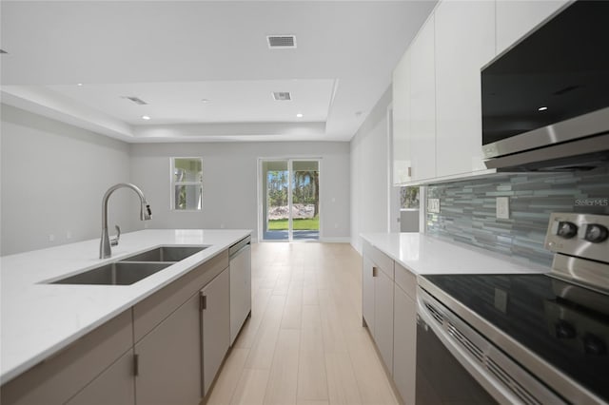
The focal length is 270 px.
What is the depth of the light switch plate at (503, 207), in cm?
144.0
